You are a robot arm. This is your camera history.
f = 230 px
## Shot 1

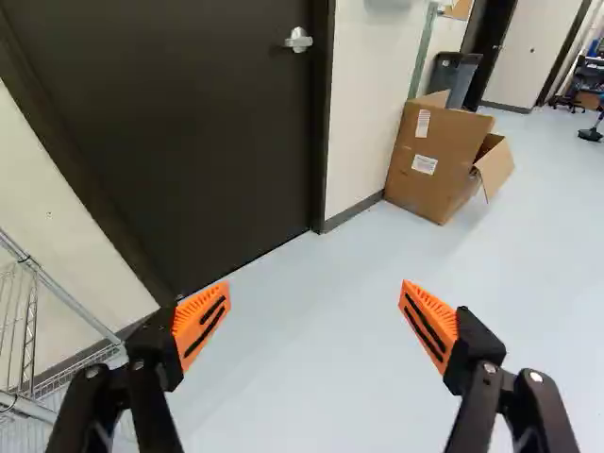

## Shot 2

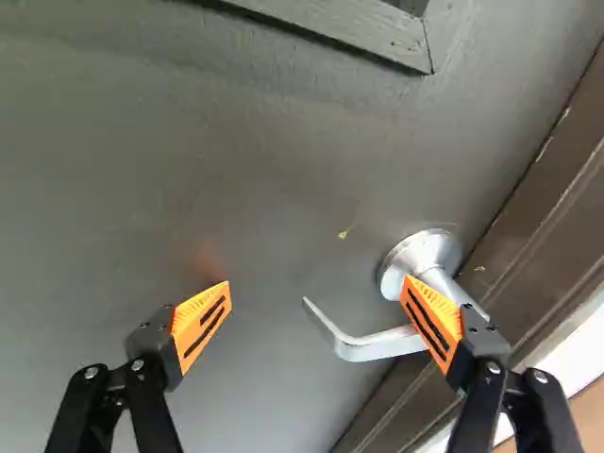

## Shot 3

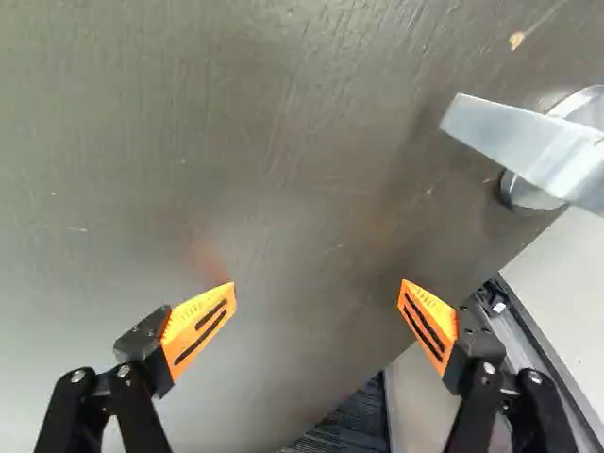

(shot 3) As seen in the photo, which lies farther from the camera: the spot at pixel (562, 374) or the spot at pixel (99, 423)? The spot at pixel (562, 374).
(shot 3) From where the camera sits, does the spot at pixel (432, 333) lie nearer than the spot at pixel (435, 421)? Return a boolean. True
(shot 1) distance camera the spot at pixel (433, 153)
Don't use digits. Four feet.
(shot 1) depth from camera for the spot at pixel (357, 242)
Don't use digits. Five feet.
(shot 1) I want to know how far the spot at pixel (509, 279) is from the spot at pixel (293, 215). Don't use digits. Four feet.
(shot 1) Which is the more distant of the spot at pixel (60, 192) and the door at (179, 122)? The door at (179, 122).
